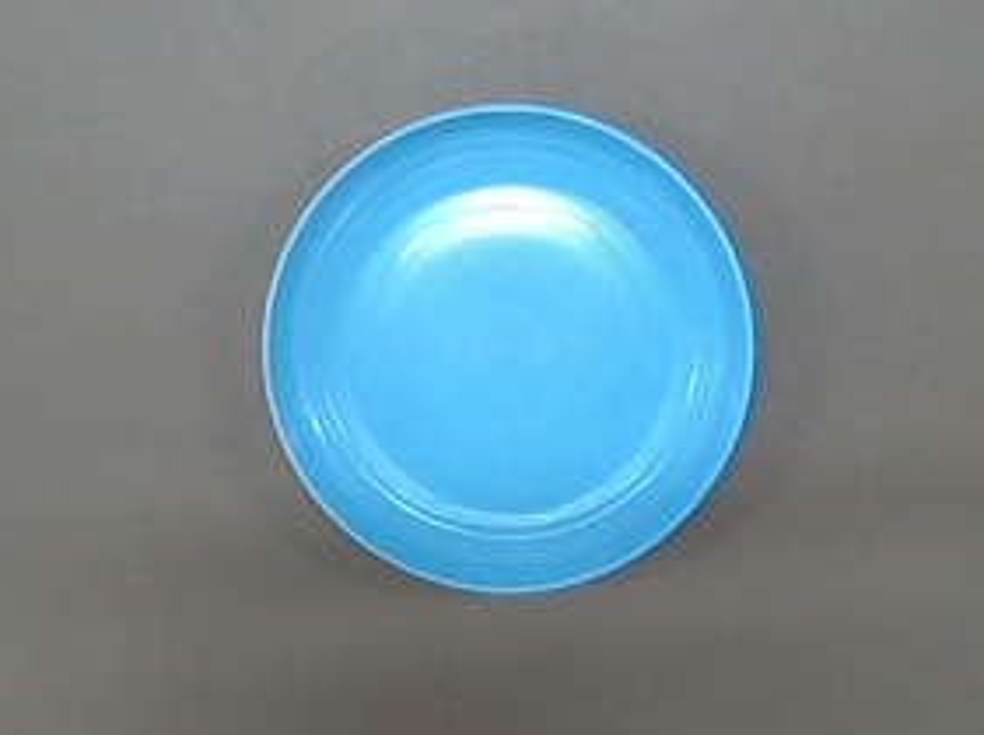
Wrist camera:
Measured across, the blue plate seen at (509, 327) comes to 7.7 inches.
